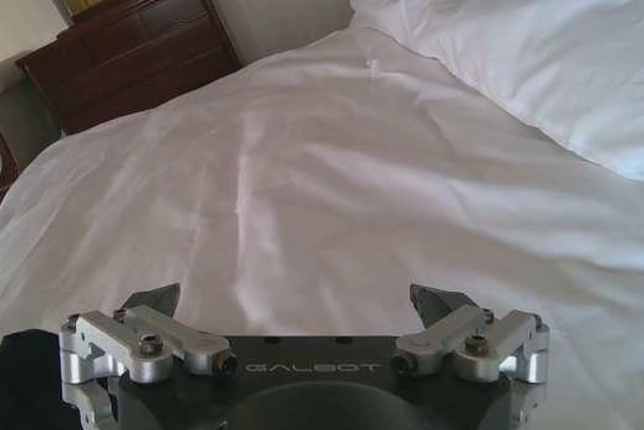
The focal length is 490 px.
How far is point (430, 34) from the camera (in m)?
0.77
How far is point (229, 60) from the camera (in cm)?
281.6
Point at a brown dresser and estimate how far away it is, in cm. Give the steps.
Position in the image: (151, 44)
Endpoints: (43, 93), (217, 13)
Apparent size = √((217 - 43)² + (93 - 13)²) = 192 px
Physical size ≈ 111.5 cm
Distance from the camera = focal length × physical size / apparent size = 490 × 111.5 / 192 = 284.6 cm
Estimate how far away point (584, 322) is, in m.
0.33
